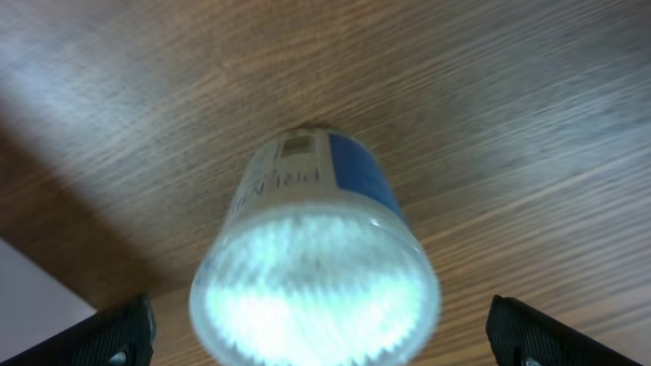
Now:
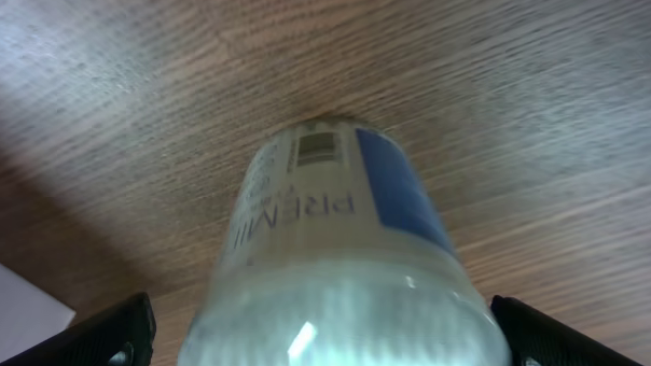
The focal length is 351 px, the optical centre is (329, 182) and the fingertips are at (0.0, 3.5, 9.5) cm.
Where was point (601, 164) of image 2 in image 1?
[539, 157]
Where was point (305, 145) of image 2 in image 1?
[288, 145]
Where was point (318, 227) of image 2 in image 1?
[291, 191]
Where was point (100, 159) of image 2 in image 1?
[125, 168]
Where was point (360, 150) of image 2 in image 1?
[329, 145]
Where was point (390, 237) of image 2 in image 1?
[343, 194]
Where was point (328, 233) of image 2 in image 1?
[298, 193]
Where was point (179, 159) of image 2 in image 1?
[189, 166]
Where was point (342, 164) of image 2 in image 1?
[314, 154]
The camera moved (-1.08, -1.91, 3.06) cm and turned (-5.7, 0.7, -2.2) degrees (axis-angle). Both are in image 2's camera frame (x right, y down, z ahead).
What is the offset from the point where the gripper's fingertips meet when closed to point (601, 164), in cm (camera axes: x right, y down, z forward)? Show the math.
Match in image 1: (539, 157)
Lens distortion: small
Without the rotation = (539, 157) rotated by (5.7, -0.7, 2.2) degrees = (537, 130)
Parallax in x = 537 − 601 = -64 px
Pixels from centre = 537 − 329 = 208 px
Depth = (focal length × move right − pixels from centre × move ahead) / parallax = (351 × (-1.08) − 208 × 3.06) / (-64) = (-379.08 − 636.48) / (-64) = -1015.56 / (-64) = 15.9 cm
Right of the camera ≈ 12.5 cm
Down from the camera ≈ -0.9 cm
Offset = (right, down, depth) − fingertips = (12.5, -0.9, 15.9) − (0.0, 3.5, 9.5) = (12.5, -4.4, 6.4) cm
Would closing now pinch that exact spot? no
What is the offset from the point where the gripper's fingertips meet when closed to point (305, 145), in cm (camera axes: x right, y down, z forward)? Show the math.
Match in image 1: (288, 145)
Lens distortion: small
Without the rotation = (288, 145) rotated by (5.7, -0.7, 2.2) degrees = (285, 107)
Parallax in y = 107 − 145 = -38 px
Pixels from centre = 107 − 182 = -75 px
Depth = (focal length × move down − pixels from centre × move ahead) / parallax = (351 × (-1.91) − (-75) × 3.06) / (-38) = (-670.41 − (-229.5)) / (-38) = -440.91 / (-38) = 11.6 cm
Right of the camera = (x − centre x) × depth / focal length = (305 − 329) × 11.6 / 351 = -0.8 cm
Down from the camera = (y − centre y) × depth / focal length = (145 − 182) × 11.6 / 351 = -1.2 cm
Offset = (right, down, depth) − fingertips = (-0.8, -1.2, 11.6) − (0.0, 3.5, 9.5) = (-0.8, -4.7, 2.1) cm
Would closing now pinch that exact spot? no
